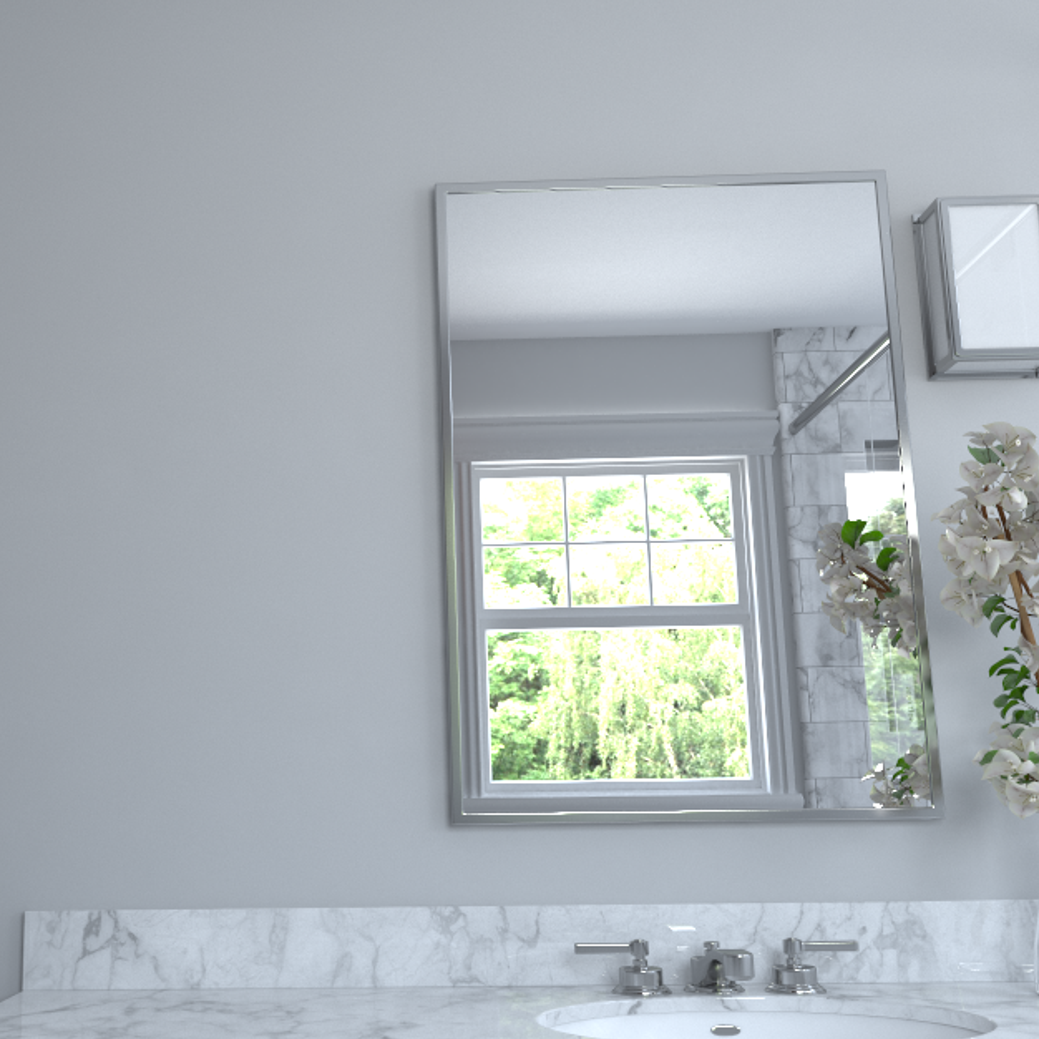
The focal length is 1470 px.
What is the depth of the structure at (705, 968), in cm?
198.5
